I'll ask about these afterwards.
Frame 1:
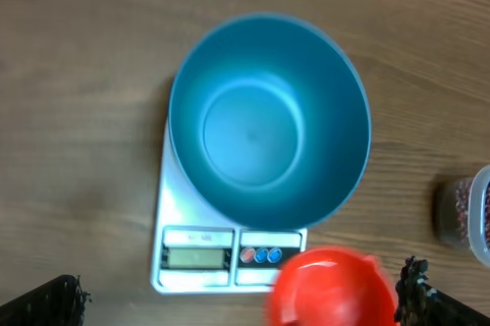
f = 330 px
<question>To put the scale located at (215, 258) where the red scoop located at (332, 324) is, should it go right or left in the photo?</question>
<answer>Right.</answer>
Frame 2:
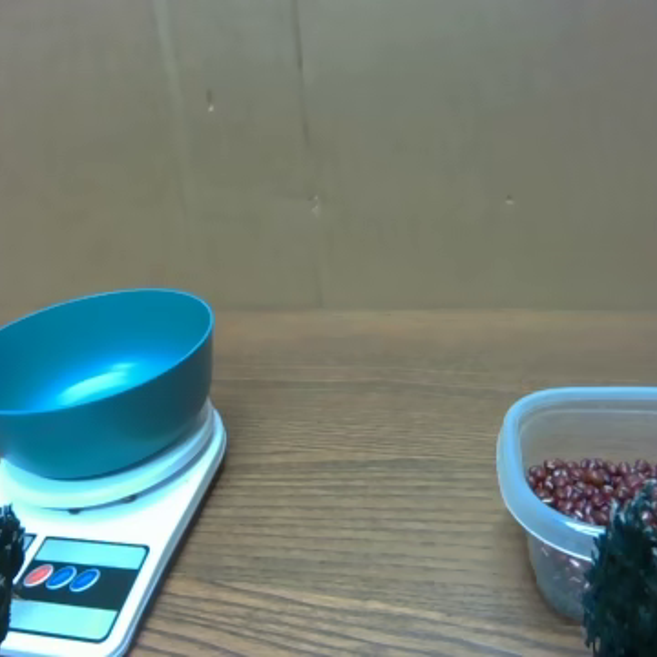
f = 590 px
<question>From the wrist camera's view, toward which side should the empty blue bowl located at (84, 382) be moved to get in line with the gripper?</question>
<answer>Right.</answer>
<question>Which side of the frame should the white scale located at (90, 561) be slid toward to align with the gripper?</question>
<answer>Right.</answer>
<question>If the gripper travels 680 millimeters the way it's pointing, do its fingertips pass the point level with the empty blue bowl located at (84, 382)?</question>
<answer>Yes.</answer>
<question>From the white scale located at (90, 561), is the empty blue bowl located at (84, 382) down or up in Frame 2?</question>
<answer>Up.</answer>
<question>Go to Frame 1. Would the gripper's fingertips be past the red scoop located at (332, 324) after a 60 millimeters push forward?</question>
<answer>Yes.</answer>
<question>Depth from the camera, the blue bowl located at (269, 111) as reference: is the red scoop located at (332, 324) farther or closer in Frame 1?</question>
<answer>Closer.</answer>
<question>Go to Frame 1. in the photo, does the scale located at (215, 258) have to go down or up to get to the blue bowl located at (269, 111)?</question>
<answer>Up.</answer>
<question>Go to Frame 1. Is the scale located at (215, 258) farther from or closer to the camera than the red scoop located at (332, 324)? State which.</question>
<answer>Farther.</answer>
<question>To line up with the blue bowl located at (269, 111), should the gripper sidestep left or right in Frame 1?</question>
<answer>Right.</answer>
